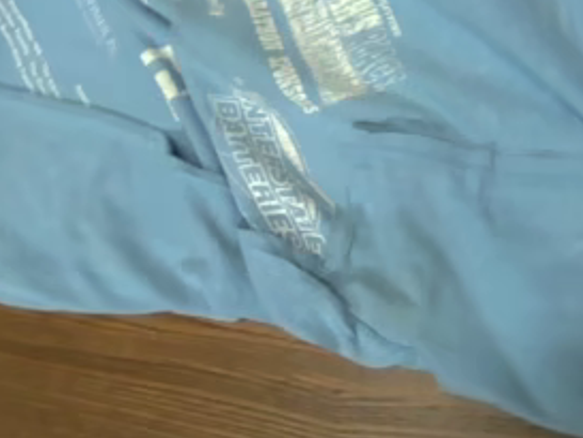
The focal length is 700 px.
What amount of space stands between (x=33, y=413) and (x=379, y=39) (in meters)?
0.34

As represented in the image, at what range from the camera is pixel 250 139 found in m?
0.42

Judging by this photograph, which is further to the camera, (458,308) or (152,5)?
(152,5)

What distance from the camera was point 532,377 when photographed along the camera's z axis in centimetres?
34.6

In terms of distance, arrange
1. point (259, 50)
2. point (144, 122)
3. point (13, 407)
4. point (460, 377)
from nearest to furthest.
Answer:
point (460, 377)
point (259, 50)
point (144, 122)
point (13, 407)

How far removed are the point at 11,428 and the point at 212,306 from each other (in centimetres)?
18.9

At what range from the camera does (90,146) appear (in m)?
0.46

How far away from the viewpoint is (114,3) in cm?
45.8

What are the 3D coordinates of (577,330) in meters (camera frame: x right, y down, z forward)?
(0.141, 0.055, 0.342)

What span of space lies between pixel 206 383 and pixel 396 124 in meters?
0.19

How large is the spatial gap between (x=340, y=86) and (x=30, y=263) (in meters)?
0.25

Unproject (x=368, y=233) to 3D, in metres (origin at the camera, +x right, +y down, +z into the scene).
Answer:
(0.042, 0.008, 0.386)

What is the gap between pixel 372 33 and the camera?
1.276 feet

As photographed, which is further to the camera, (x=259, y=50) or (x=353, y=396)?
(x=259, y=50)

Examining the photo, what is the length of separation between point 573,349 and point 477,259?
0.06 m

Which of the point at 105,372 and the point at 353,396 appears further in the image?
the point at 105,372

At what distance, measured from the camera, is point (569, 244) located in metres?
0.35

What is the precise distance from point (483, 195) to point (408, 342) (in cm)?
8.7

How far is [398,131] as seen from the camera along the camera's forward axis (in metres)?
0.38

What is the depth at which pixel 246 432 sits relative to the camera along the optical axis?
411mm

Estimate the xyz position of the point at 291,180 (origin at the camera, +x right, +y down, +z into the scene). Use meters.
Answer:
(0.000, -0.022, 0.405)

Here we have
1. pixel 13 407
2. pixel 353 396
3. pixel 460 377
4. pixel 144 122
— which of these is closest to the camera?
pixel 460 377

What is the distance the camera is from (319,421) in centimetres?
39.4
